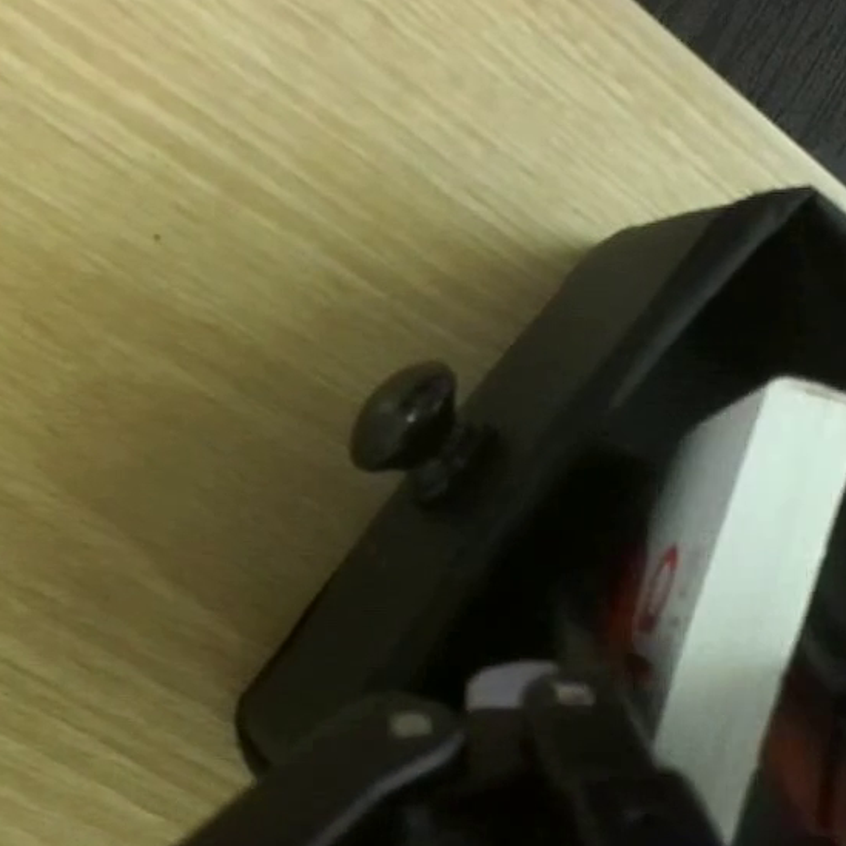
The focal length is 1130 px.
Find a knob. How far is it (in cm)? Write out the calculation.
Position in the image: (406, 438)
Edges: (374, 392), (468, 472)
Size in pixels = √((468 - 374)² + (472 - 392)²) = 123 px
Actual size ≈ 2.2 cm
Distance from the camera = focal length × actual size / size in pixels = 1130 × 2.2 / 123 = 20.2 cm
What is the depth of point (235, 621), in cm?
22.6
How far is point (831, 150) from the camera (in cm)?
126.9
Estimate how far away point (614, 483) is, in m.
0.24
